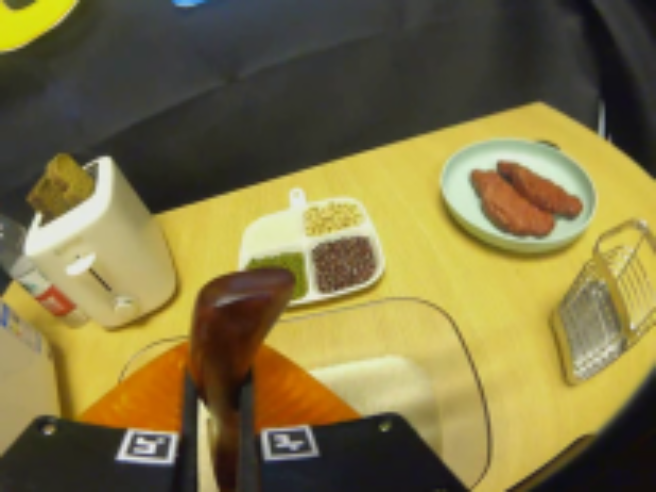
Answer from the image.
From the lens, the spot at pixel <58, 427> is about 5.3 cm away.
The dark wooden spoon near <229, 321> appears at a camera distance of 8.4 cm.
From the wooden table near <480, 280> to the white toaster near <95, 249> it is 38.0 cm.
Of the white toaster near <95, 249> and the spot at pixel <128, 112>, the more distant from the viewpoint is the spot at pixel <128, 112>.
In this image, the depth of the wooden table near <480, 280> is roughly 30.0 cm.
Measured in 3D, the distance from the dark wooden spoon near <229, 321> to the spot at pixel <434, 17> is 67.3 cm.
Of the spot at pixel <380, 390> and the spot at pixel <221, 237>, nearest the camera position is the spot at pixel <380, 390>.
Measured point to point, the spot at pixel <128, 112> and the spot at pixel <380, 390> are 58.6 cm apart.
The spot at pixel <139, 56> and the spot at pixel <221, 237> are 37.5 cm apart.
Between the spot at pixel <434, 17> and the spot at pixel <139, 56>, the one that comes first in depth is the spot at pixel <139, 56>.
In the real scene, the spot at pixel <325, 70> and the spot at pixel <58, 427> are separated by 60.5 cm, point to point.
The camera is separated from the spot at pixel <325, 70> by 50.1 cm.
